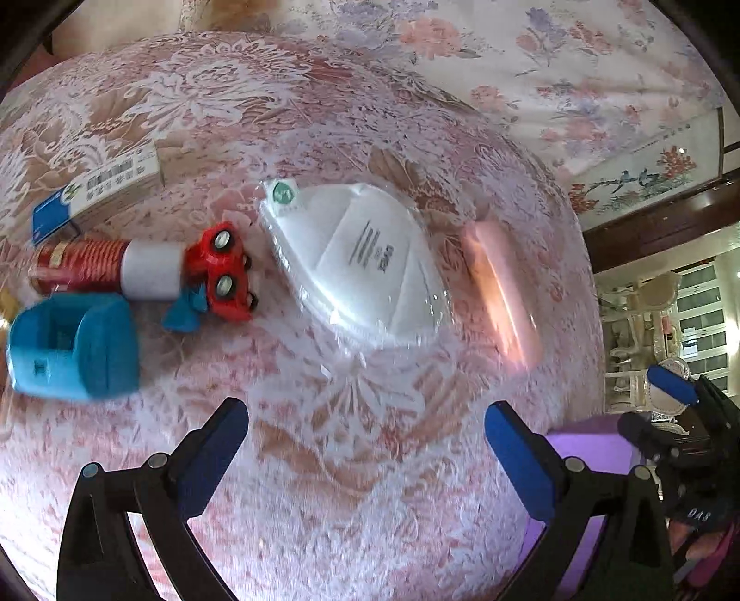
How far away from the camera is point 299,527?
144 millimetres

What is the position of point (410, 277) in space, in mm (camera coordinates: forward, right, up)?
(181, 29, 27)

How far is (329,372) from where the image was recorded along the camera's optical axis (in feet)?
0.575

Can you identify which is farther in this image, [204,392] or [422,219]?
[422,219]

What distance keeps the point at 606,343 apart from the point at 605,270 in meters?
0.888

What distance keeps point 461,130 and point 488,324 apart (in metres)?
0.274

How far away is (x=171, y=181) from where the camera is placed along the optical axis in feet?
0.492

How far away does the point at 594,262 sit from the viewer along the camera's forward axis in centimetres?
168.1

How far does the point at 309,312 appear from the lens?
0.177 meters

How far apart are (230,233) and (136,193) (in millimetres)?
90

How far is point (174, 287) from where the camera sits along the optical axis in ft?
0.417

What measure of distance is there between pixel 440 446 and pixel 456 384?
0.170 feet

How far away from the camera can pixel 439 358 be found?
215 mm

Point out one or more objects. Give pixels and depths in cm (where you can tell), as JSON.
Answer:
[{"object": "packaged white mask", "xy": [361, 264], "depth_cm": 16.5}, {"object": "pink case", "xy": [502, 296], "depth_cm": 22.5}, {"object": "small carton", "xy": [111, 187]}, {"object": "red-white tube", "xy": [107, 271]}, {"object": "blue holder", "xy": [74, 347]}, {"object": "red toy car", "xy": [225, 273], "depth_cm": 13.0}]

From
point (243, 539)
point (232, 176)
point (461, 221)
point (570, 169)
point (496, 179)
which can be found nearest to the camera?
point (243, 539)

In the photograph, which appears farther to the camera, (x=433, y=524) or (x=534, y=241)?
(x=534, y=241)

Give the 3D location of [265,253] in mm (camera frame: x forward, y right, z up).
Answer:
(171, -64, 43)

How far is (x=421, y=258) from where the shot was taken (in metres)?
0.190
